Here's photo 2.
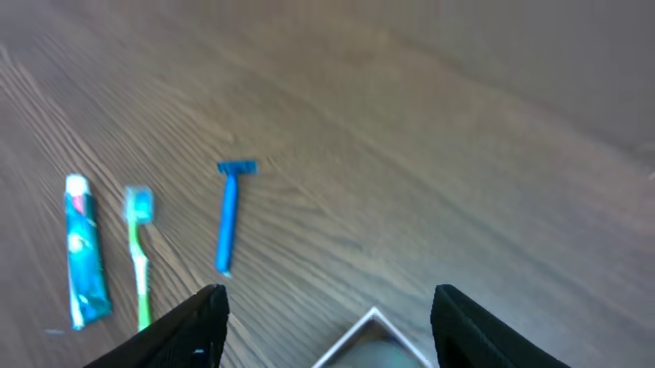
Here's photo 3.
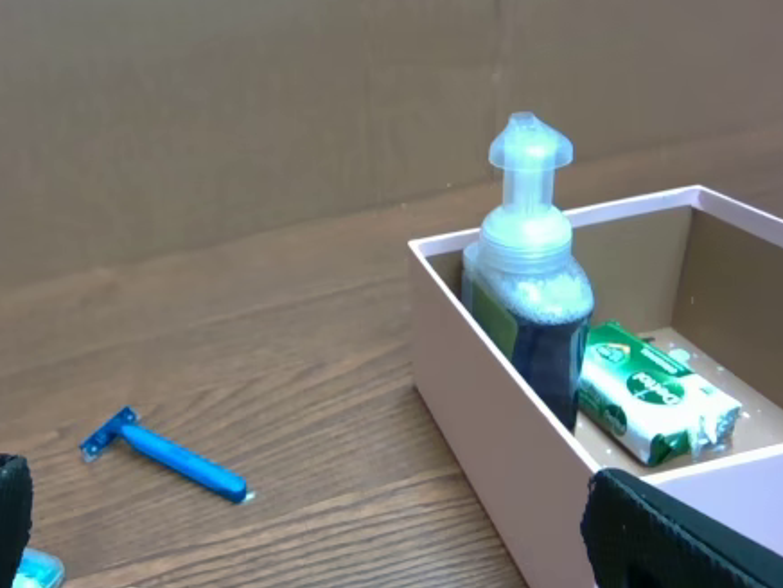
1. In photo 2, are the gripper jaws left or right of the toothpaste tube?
right
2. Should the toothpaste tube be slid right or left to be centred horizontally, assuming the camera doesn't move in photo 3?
left
